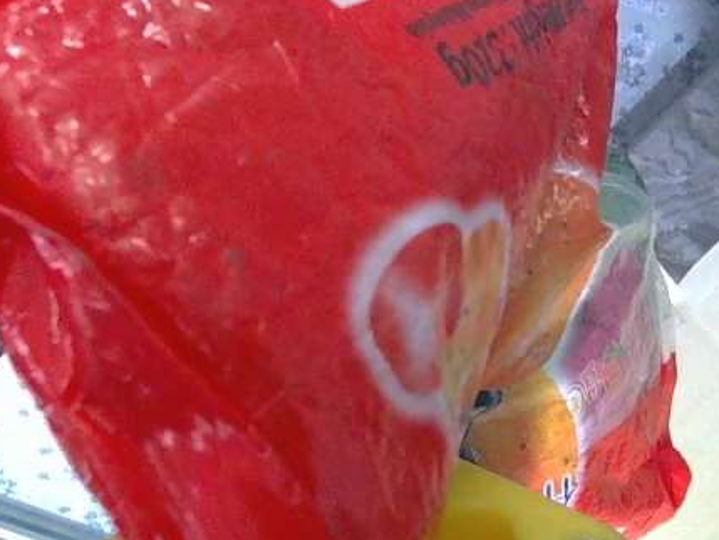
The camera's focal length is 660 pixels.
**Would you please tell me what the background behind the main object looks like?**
The background is pale, with greyish patterned areas and a plain off-white area on the right.

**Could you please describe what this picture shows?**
It shows a close-up of a crinkled, shiny red plastic packet with orange and purple printed areas and upside-down black text, with a bit of something yellow at the bottom edge.

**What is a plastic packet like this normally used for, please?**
Holding and protecting a packaged product.

**What depth would a depth sensor at the camera report for the red snack packet @ column 201, row 156?**
2.1 in

**Which of the spot at pixel column 651, row 99 and the spot at pixel column 230, row 24 is the camera farther from?**
the spot at pixel column 651, row 99

**Please compute the straight-line distance between the red snack packet @ column 201, row 156 and the spot at pixel column 651, row 99.**
29.2 in

